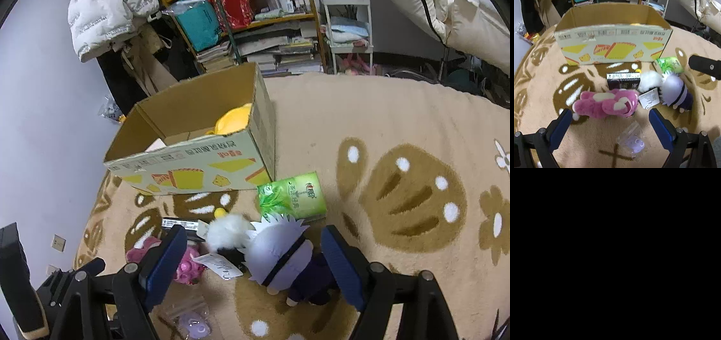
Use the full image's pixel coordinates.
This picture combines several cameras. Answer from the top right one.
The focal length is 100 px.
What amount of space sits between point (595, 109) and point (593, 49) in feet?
0.40

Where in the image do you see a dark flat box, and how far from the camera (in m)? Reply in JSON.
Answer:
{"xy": [623, 82], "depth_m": 0.190}

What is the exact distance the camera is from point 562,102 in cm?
20.2

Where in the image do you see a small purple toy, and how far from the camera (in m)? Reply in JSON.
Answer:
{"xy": [634, 142], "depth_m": 0.167}

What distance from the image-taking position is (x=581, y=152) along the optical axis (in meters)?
0.16

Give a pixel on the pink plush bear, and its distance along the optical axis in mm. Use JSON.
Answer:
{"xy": [605, 103], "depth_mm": 157}

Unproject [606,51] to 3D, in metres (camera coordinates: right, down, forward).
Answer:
(-0.024, -0.070, 0.210)

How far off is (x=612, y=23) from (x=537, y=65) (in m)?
0.29

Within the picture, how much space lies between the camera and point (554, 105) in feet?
0.65

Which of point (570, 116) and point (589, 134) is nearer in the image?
point (570, 116)

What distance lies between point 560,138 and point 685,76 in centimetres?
31.8

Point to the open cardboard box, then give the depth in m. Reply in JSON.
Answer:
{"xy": [612, 47], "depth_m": 0.200}

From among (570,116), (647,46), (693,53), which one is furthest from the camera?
(693,53)

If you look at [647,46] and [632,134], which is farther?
[647,46]

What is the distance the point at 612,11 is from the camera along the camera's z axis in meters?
0.24

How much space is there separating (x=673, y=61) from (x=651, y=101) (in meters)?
0.13

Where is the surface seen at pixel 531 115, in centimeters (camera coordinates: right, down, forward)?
(-22.5, 8.7, 18.0)

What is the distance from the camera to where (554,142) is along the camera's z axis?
0.06m

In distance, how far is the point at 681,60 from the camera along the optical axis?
27.4 cm

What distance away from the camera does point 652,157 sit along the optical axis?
16.1 cm

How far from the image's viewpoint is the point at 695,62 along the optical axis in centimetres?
9.6
